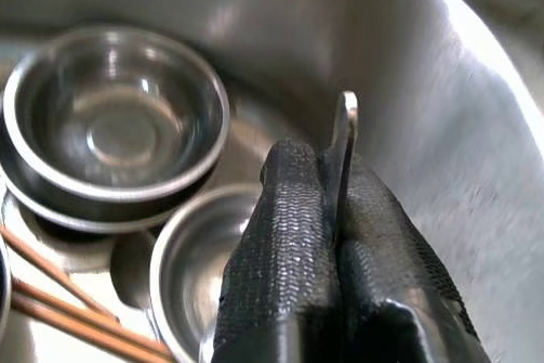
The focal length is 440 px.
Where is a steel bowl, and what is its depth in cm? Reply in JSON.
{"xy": [118, 113], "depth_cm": 37.0}
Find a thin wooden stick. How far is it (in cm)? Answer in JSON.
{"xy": [20, 246], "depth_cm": 28.6}
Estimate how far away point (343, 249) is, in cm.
6.3
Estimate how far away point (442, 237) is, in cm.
23.1
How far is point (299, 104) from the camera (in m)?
0.37
